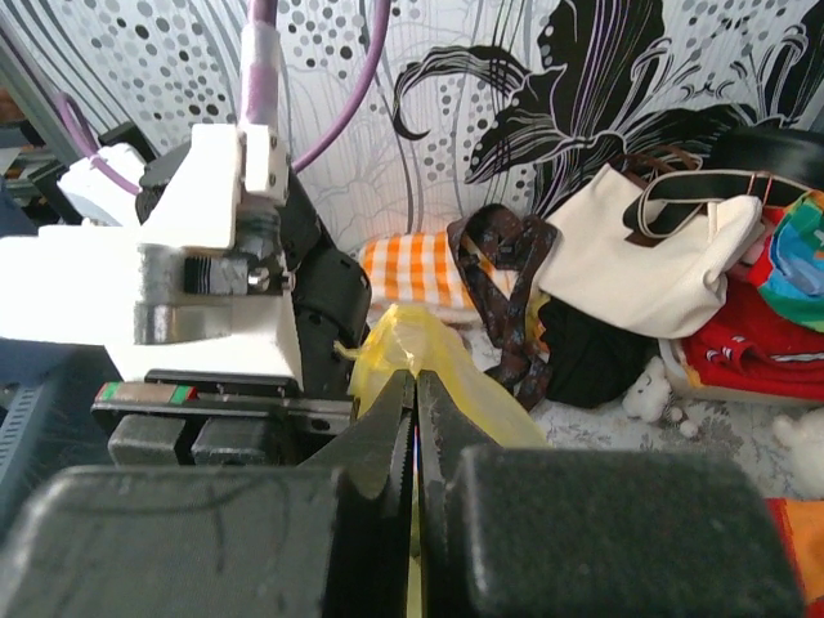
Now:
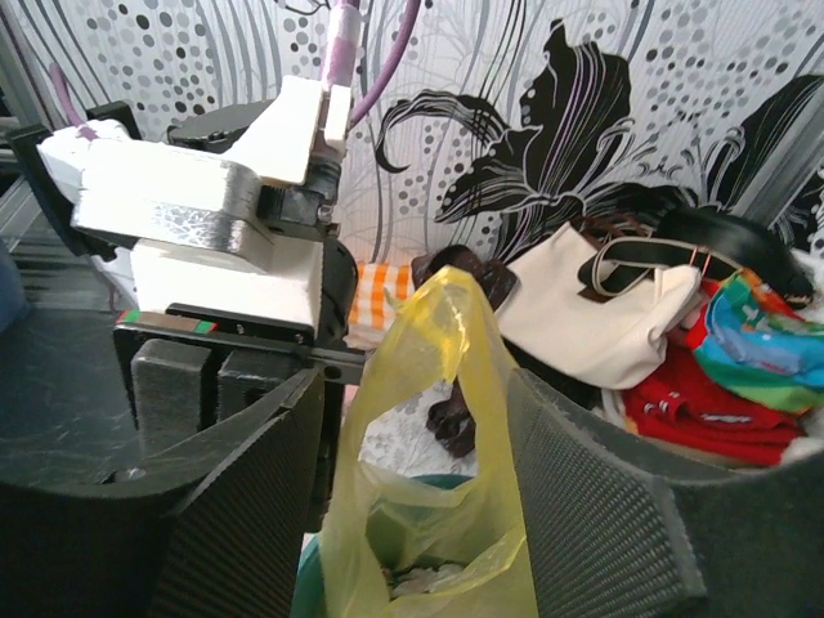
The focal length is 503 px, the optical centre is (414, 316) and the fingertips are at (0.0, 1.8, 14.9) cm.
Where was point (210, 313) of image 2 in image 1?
[187, 377]
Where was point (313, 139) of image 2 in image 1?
[237, 191]
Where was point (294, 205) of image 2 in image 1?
[221, 275]
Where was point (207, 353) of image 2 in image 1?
[182, 426]
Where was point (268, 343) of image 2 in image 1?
[247, 403]
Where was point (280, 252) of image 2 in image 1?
[239, 310]
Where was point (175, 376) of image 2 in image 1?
[151, 455]
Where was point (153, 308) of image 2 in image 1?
[134, 376]
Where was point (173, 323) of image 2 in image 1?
[149, 394]
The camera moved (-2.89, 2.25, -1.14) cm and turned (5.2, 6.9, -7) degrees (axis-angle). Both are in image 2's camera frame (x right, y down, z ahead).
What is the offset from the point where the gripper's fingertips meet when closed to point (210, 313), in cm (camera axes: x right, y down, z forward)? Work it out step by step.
Match in image 1: (187, 377)
Lens distortion: small
With the camera's turn undone = (187, 377) rotated by (-5.2, -6.9, 7) degrees = (97, 395)
Shift in x = 97 - 210 = -113 px
Pixels from centre = 97 - 414 = -317 px
Depth = (focal length * move right - pixels from centre * move ahead) / shift = (503 * (-2.89) - (-317) * (-1.14)) / (-113) = (-1453.67 - 361.38) / (-113) = -1815.05 / (-113) = 16.1 cm
Right of the camera = (x - centre x) * depth / focal length = (210 - 414) * 16.1 / 503 = -6.5 cm
Down from the camera = (y - centre y) * depth / focal length = (313 - 316) * 16.1 / 503 = -0.1 cm
Offset = (right, down, depth) - fingertips = (-6.5, -0.1, 16.1) - (0.0, 1.8, 14.9) = (-6.5, -1.9, 1.2) cm
If I closed now, would that point be between the fingertips? no
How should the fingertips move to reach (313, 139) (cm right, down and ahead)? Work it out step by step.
Match in image 1: (237, 191)
Lens distortion: small
With the camera's turn undone = (237, 191) rotated by (-5.2, -6.9, 7) degrees = (185, 209)
Shift in x = 185 - 313 = -128 px
Pixels from centre = 185 - 414 = -229 px
Depth = (focal length * move right - pixels from centre * move ahead) / shift = (503 * (-2.89) - (-229) * (-1.14)) / (-128) = (-1453.67 - 261.06) / (-128) = -1714.73 / (-128) = 13.4 cm
Right of the camera = (x - centre x) * depth / focal length = (313 - 414) * 13.4 / 503 = -2.7 cm
Down from the camera = (y - centre y) * depth / focal length = (139 - 316) * 13.4 / 503 = -4.7 cm
Offset = (right, down, depth) - fingertips = (-2.7, -4.7, 13.4) - (0.0, 1.8, 14.9) = (-2.7, -6.5, -1.5) cm
If I closed now, would that point be between the fingertips? no
